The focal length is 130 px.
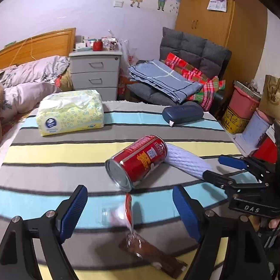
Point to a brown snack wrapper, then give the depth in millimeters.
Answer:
(152,254), 113 millimeters

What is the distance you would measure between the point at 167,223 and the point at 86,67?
1044mm

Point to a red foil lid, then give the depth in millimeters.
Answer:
(128, 209), 120 millimeters

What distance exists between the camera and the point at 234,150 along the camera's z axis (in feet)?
1.00

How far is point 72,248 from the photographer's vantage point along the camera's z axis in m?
0.10

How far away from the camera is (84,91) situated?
0.26 m

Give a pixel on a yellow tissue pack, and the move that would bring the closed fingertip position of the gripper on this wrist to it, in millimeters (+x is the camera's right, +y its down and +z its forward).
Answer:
(70,112), offset (-115, -97, 84)

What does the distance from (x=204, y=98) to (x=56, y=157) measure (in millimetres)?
646

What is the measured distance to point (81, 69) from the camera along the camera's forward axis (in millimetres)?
826

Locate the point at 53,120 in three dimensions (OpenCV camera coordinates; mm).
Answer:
(-156, -39, 203)

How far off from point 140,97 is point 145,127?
1.281 ft

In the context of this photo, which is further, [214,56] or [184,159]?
[214,56]

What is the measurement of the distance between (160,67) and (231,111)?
691 mm

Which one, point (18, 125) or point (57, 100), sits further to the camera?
point (18, 125)

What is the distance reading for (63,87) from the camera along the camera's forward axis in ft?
2.50

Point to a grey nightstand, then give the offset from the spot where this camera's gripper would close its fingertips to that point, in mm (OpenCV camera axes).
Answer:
[96, 73], offset (-318, -566, 763)

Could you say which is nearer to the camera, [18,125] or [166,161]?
[166,161]

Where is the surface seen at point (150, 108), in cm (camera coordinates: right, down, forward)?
(3.0, -8.7, 35.3)

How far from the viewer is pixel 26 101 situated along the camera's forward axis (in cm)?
41.1

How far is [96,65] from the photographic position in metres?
0.84

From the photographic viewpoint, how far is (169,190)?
0.620ft
